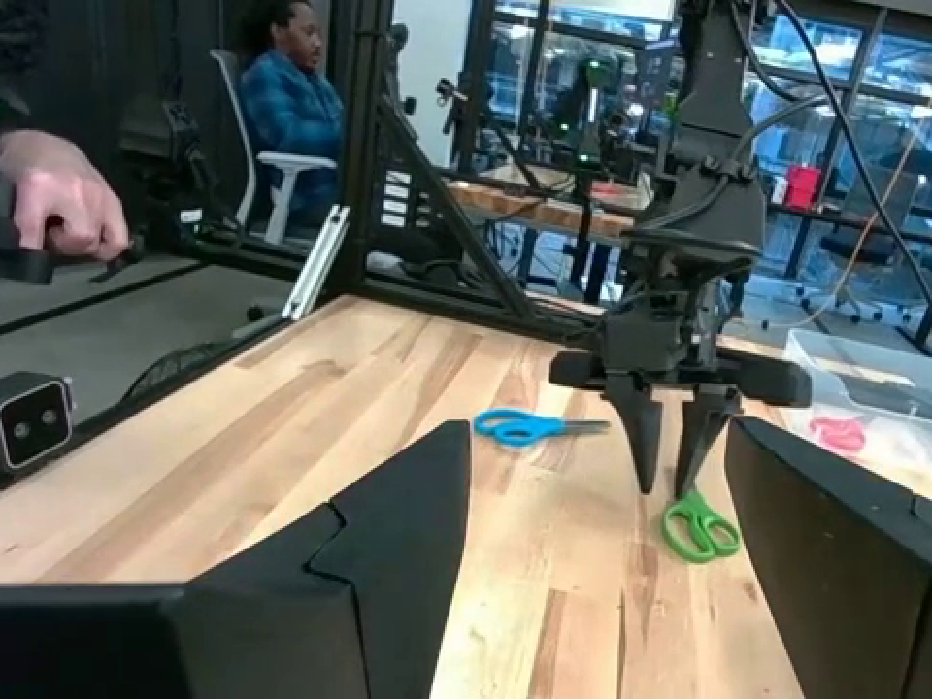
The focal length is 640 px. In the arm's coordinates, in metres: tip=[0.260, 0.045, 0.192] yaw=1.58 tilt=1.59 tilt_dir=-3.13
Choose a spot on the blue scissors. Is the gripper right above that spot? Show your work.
Blue scissors: at (511, 426)
Spot straight below the gripper: below the image
Offset right in the image ≈ -0.017 m
Offset up in the image ≈ 0.388 m
Image right, in the arm's axes = (cos(yaw), sin(yaw)) = (cos(1.58), sin(1.58)) = (-0.009, 1.000)
Image up, in the arm's axes = (-sin(yaw), cos(yaw)) = (-1.000, -0.009)
Move = offset right × image right + offset up × image up = -0.017 × (-0.009, 1.000) + 0.388 × (-1.000, -0.009) = (-0.388, -0.020) m
New position = tip + move = (0.260, 0.045) + (-0.388, -0.020) = (-0.128, 0.025) m
Distance to move = √((-0.388)² + (-0.020)²) = 0.389 m
Lined up (within 0.02 m)? 0.389 ≥ 0.02, so no
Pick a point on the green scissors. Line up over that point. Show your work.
Green scissors: at (709, 531)
Spot straight below the gripper: below the image
Offset right in the image ≈ 0.135 m
Offset up in the image ≈ 0.292 m
Image right, in the arm's axes = (cos(yaw), sin(yaw)) = (cos(1.58), sin(1.58)) = (-0.009, 1.000)
Image up, in the arm's axes = (-sin(yaw), cos(yaw)) = (-1.000, -0.009)
Move = offset right × image right + offset up × image up = 0.135 × (-0.009, 1.000) + 0.292 × (-1.000, -0.009) = (-0.293, 0.132) m
New position = tip + move = (0.260, 0.045) + (-0.293, 0.132) = (-0.033, 0.177) m
Distance to move = √((-0.293)² + 0.132²) = 0.321 m
Lined up before moving (within 0.02 m)? 0.321 ≥ 0.02, so no
